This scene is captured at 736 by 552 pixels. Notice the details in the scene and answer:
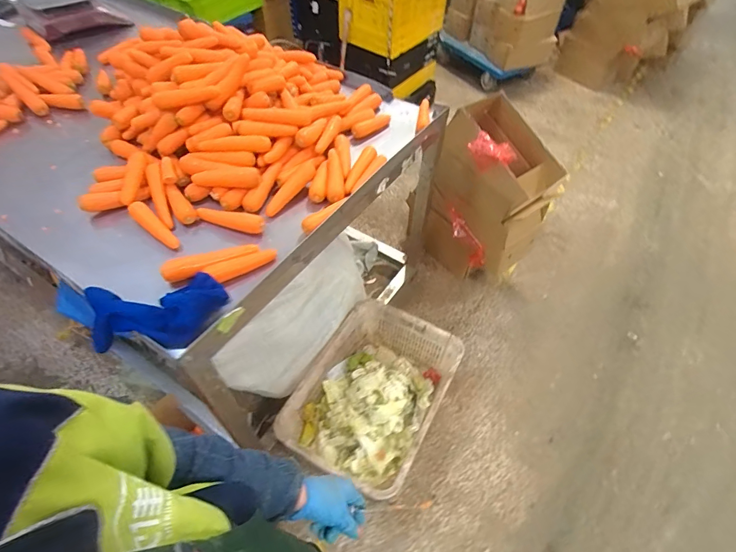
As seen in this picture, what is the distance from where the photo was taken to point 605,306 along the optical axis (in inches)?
78.60

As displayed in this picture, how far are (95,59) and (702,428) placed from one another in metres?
2.83

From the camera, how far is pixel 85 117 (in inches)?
52.66

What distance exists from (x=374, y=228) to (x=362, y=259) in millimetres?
316

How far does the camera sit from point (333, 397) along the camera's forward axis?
1.54 metres

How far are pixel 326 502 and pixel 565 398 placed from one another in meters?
1.47

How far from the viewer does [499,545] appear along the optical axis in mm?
1350

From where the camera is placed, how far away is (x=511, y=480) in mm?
1462

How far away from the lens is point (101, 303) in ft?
2.67

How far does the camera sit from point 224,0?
7.846 feet

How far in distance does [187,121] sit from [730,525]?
88.67 inches

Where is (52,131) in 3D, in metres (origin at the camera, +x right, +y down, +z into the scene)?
(-1.001, -0.457, 1.310)

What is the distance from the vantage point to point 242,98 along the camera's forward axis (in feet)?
3.85

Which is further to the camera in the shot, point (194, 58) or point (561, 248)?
point (561, 248)

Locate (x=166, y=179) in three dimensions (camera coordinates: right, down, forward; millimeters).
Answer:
(-524, -250, 1066)

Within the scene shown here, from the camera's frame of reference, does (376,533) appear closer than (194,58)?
No

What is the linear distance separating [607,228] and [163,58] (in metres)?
2.39

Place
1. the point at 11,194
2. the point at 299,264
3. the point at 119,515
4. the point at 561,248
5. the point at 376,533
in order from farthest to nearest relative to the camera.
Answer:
the point at 561,248
the point at 376,533
the point at 11,194
the point at 299,264
the point at 119,515

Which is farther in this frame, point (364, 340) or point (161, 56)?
point (364, 340)

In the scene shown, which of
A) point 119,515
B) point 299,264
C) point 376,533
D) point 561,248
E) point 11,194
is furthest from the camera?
point 561,248

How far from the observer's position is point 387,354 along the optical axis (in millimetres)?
1728

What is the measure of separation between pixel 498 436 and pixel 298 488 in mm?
1275

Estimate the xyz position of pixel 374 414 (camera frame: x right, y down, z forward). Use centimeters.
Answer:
(2.6, 50.2, 145.9)
